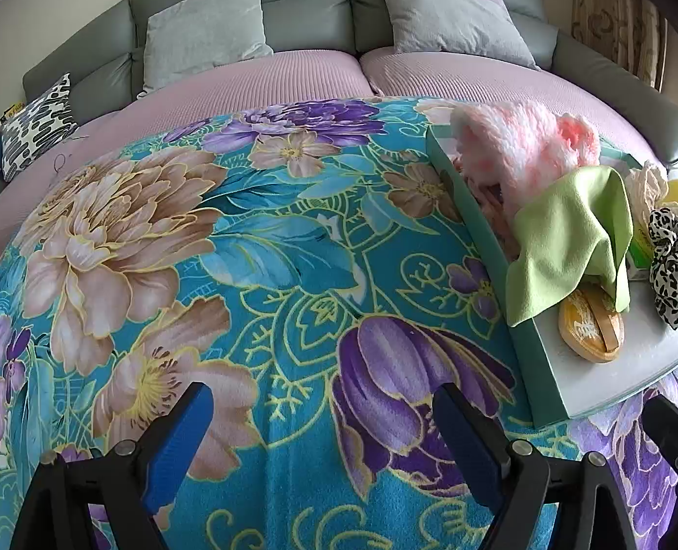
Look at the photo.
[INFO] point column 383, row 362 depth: 13.9 centimeters
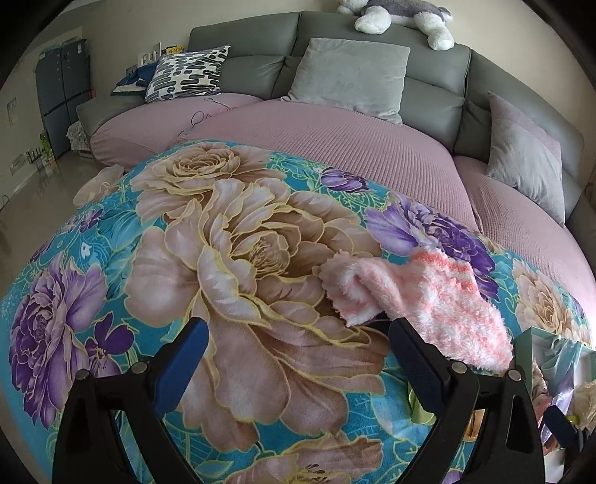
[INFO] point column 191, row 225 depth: 23.0 centimeters
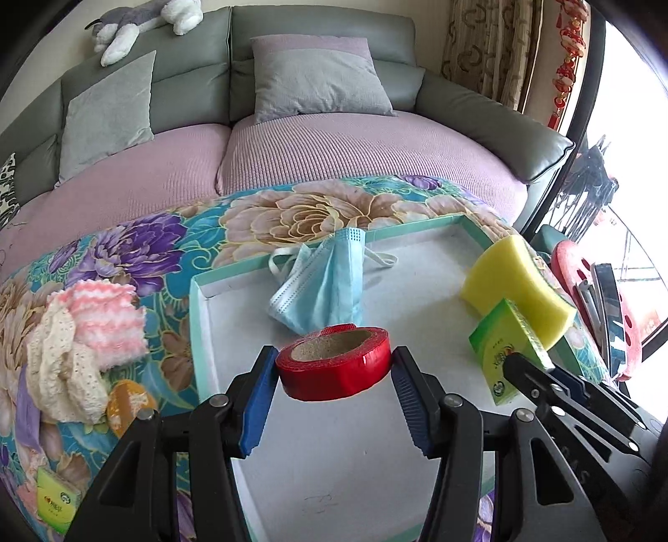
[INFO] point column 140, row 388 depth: 14.2 centimeters
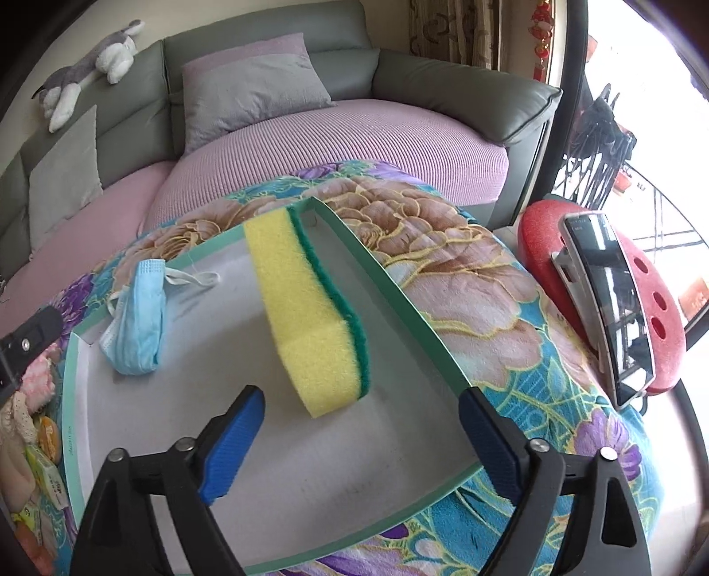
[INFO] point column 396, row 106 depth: 57.2 centimeters
